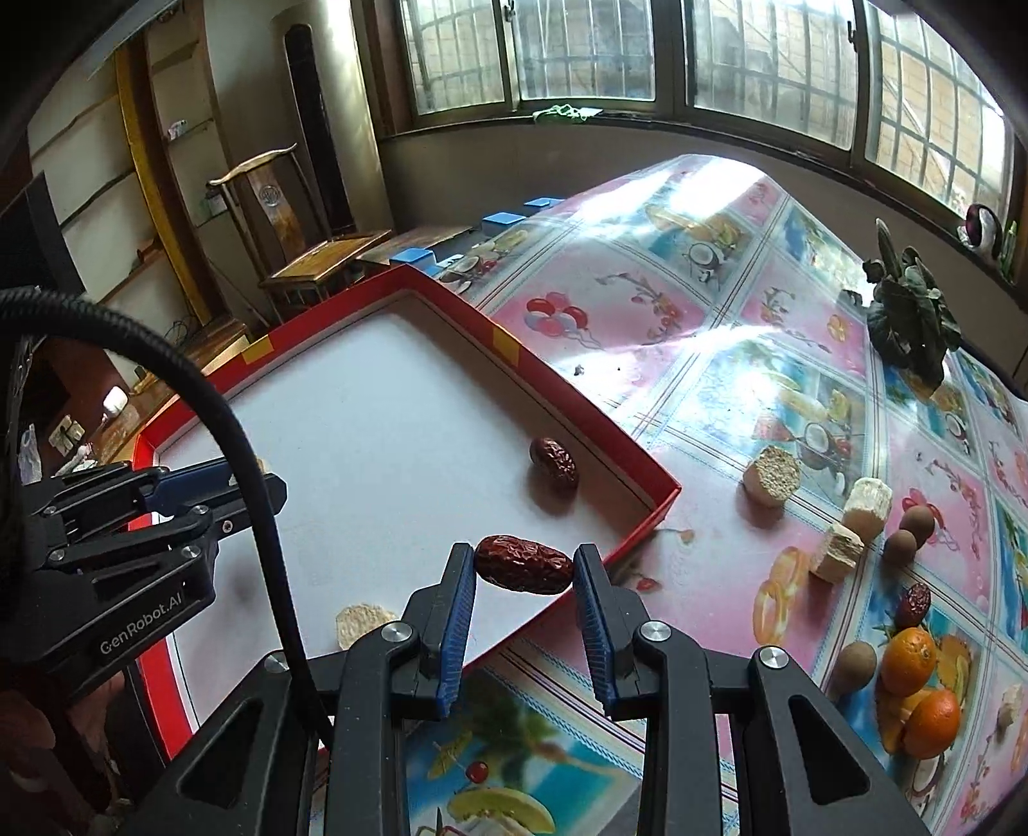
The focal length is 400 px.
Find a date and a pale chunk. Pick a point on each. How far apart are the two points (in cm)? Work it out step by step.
Date: at (508, 561), depth ≈ 11.5 cm
Pale chunk: at (840, 550), depth ≈ 12.9 cm
Difference in the image plane ≈ 14.6 cm
Depth difference = 12.9 - 11.5 = 1.4 cm
Distance = sqrt(difference in the image plane^2 + depth difference^2) = sqrt(14.6^2 + 1.4^2) = 14.7 cm
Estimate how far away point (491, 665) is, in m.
0.144
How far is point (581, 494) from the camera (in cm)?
18.4
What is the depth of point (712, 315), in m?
0.276
